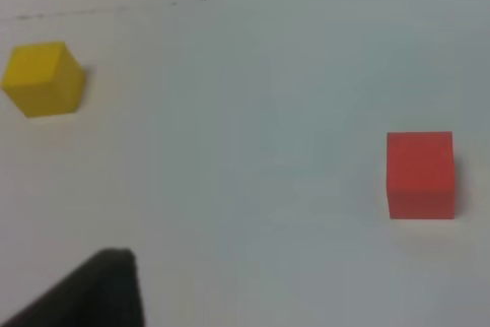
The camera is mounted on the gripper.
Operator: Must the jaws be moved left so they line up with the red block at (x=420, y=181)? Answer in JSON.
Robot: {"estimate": false}
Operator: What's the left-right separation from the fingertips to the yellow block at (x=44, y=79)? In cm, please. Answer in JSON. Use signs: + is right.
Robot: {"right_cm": -19.7}
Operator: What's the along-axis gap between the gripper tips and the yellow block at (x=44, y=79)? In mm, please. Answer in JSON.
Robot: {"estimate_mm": 334}
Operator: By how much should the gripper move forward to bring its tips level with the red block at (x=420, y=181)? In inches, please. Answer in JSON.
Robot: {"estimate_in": 8.7}
